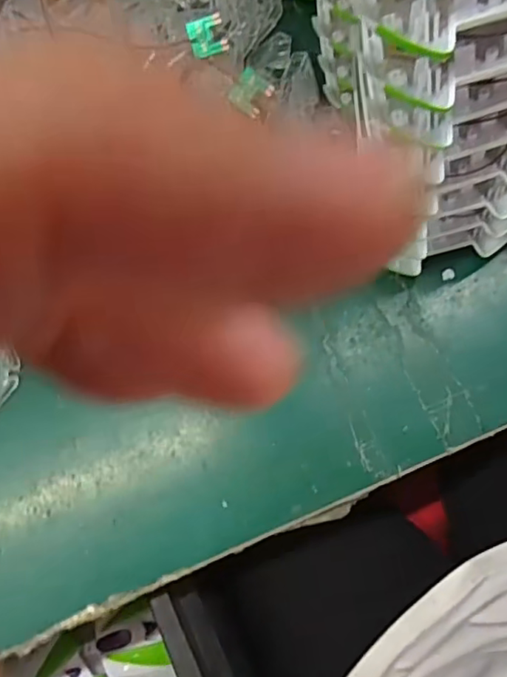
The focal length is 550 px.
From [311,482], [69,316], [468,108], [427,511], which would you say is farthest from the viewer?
[427,511]

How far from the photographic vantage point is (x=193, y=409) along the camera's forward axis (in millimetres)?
381

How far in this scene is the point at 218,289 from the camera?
39.2 cm

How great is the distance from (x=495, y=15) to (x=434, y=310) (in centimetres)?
19.3

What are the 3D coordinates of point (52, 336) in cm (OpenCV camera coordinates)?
(-14.5, -0.1, 40.1)

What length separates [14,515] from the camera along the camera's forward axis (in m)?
0.384

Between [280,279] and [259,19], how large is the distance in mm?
200

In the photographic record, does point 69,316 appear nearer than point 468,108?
No

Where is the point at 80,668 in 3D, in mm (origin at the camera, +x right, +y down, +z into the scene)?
(-208, 399, 657)

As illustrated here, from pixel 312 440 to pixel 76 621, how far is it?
0.649ft

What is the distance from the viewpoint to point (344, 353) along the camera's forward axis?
14.73 inches

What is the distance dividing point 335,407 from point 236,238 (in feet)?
0.449

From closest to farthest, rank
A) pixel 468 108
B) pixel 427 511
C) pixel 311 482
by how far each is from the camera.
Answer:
pixel 468 108
pixel 311 482
pixel 427 511

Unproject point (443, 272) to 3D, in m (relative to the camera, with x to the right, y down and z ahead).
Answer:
(0.128, -0.045, 0.374)

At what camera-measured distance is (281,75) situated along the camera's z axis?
411 millimetres

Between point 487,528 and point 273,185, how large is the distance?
14.78 inches

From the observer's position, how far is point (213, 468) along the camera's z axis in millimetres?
371

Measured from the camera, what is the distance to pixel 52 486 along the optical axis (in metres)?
0.383

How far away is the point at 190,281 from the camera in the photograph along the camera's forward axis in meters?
0.393

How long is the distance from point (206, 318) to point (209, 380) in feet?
0.144

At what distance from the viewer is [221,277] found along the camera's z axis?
39.3 cm

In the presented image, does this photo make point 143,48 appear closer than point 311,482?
No

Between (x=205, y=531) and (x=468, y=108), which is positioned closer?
(x=468, y=108)
